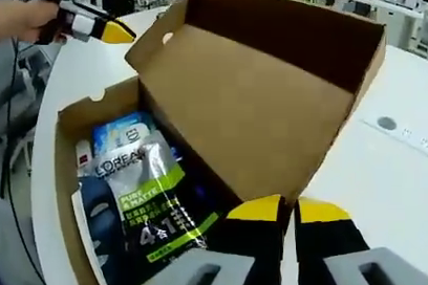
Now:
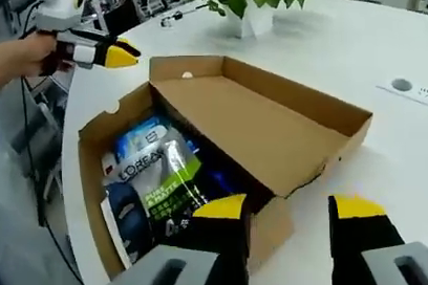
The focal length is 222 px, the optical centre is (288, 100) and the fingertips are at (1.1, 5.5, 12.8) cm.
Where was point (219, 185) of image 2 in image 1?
[201, 201]
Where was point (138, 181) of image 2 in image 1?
[115, 180]
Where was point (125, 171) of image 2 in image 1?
[102, 166]
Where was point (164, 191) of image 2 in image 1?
[142, 196]
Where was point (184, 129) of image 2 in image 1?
[168, 133]
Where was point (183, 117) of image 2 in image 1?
[170, 122]
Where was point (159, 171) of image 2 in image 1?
[139, 173]
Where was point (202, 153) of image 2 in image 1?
[186, 163]
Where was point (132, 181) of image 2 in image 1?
[108, 179]
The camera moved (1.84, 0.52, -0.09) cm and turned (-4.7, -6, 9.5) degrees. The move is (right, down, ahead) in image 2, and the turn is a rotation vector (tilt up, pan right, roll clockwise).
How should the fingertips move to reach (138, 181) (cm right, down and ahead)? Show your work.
Match in image 1: (115, 180)
Lens distortion: too large to triangulate
Depth by eye ≈ 18.0 cm
Right of the camera ≈ -15.5 cm
Down from the camera ≈ 8.5 cm
From the fingertips = (right, down, depth) - fingertips = (-15.5, 8.5, 18.0) - (1.1, 5.5, 12.8) = (-16.6, 3.0, 5.2) cm
Between the fingers? no
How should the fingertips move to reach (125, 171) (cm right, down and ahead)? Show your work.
Match in image 1: (102, 166)
Lens distortion: too large to triangulate
Depth by eye ≈ 18.9 cm
Right of the camera ≈ -18.3 cm
Down from the camera ≈ 8.0 cm
From the fingertips = (right, down, depth) - fingertips = (-18.3, 8.0, 18.9) - (1.1, 5.5, 12.8) = (-19.4, 2.5, 6.1) cm
Between the fingers? no
